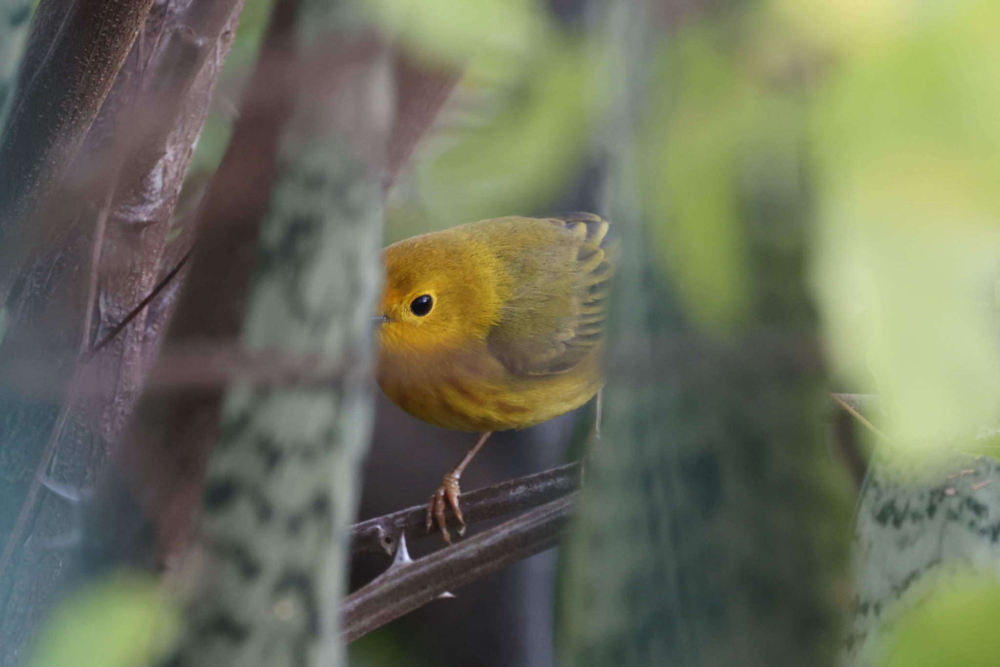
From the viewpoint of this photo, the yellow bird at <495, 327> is 10.4 in away.
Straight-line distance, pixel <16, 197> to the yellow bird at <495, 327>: 4.6 in.
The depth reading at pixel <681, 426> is 6.3 in.
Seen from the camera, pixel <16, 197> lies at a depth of 7.0 in.
